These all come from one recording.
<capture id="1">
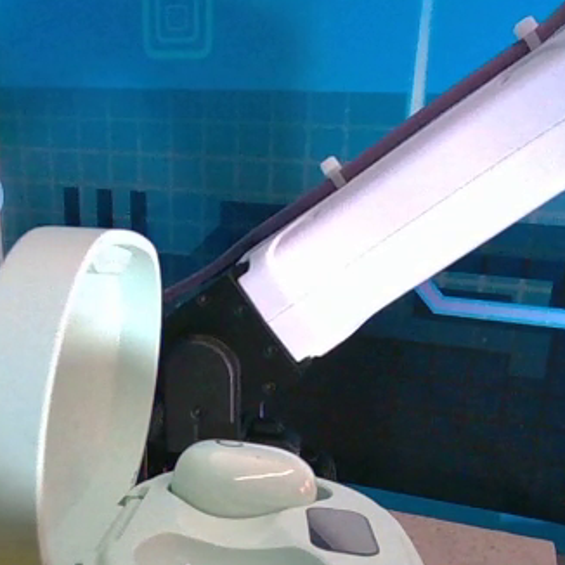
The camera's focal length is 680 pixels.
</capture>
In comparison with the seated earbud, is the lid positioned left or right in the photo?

left

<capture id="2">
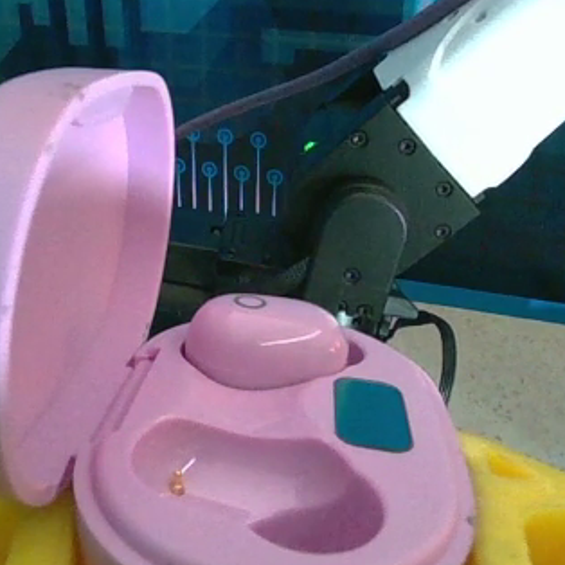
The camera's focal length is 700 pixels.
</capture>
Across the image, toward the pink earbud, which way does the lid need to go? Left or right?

right

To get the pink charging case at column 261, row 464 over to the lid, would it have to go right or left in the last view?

left

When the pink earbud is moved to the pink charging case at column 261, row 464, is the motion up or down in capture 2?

down

